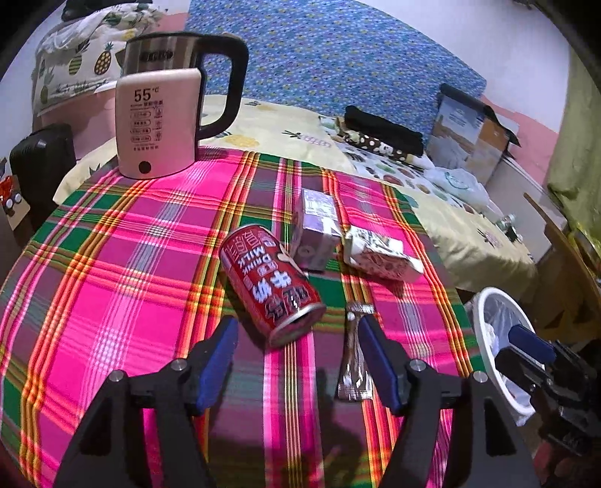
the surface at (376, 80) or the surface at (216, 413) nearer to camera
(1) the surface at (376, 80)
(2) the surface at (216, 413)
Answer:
(2)
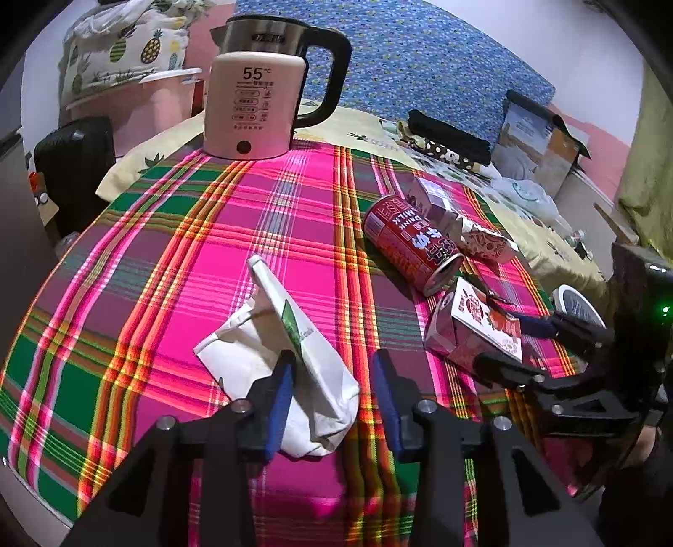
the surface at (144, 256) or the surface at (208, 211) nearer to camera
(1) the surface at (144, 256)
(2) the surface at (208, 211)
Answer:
(1)
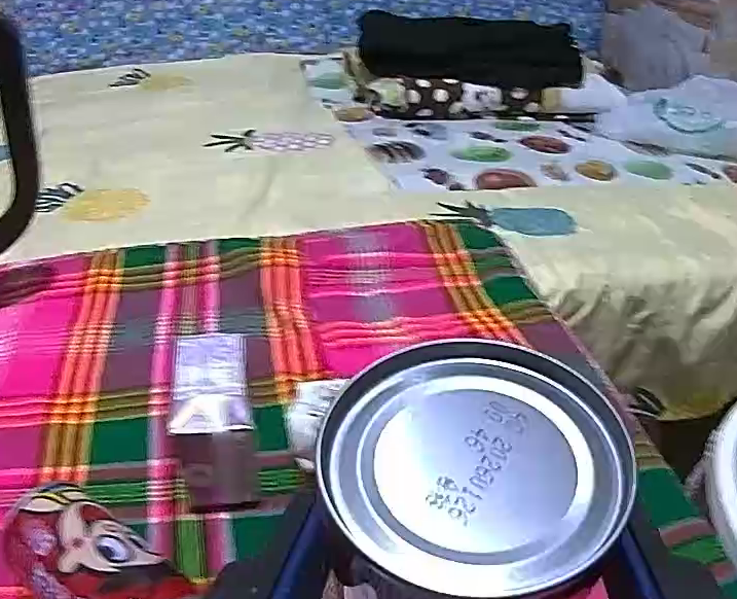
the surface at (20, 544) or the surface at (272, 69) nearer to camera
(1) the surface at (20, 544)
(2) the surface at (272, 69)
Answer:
(1)
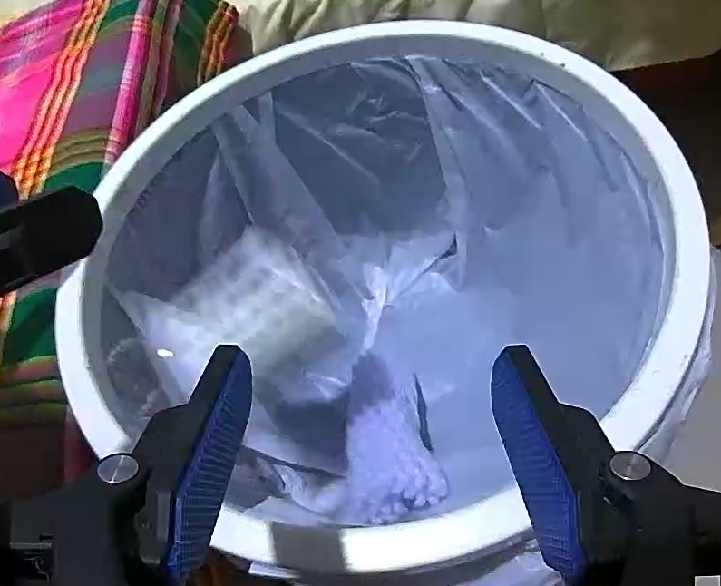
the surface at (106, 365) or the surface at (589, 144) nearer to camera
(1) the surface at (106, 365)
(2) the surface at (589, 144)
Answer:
(1)
